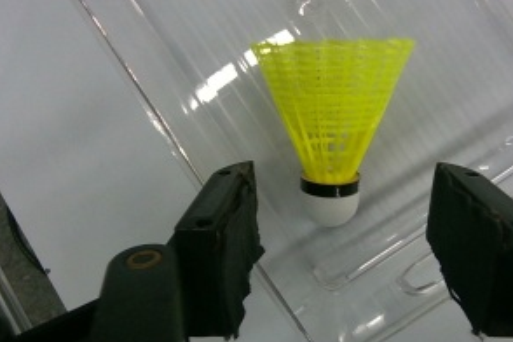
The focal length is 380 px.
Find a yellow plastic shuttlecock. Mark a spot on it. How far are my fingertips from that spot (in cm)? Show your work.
Where the fingertips would meet: pixel (341, 205), depth ≈ 11.4 cm
Yellow plastic shuttlecock: pixel (335, 119), depth ≈ 15.7 cm
Ahead = object depth − fingertip depth = 15.7 − 11.4 = 4.3 cm
Right of the fingertips ≈ 0.2 cm
Down from the fingertips ≈ -3.3 cm
Straight-line distance = √(ahead² + right² + down²) = √(4.3² + 0.2² + (-3.3)²) = 5.4 cm
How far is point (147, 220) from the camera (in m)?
0.198
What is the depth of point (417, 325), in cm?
19.2
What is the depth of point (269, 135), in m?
0.193
